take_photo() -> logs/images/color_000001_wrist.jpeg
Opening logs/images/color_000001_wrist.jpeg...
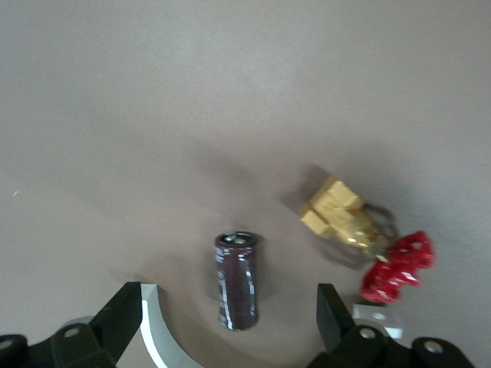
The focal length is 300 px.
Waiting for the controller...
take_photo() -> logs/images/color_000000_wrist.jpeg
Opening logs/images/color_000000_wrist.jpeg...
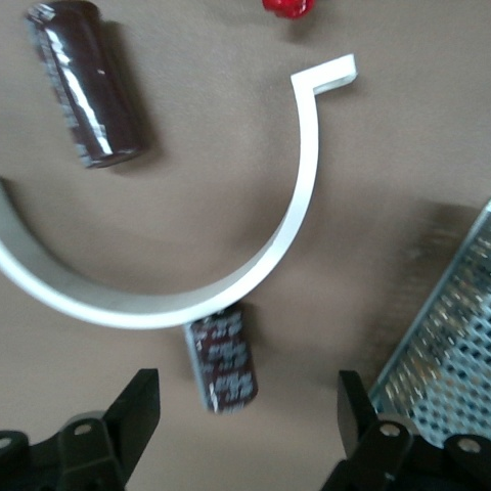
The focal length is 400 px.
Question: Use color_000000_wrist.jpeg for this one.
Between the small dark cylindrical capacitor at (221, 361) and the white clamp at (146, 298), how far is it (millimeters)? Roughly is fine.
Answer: Around 52mm

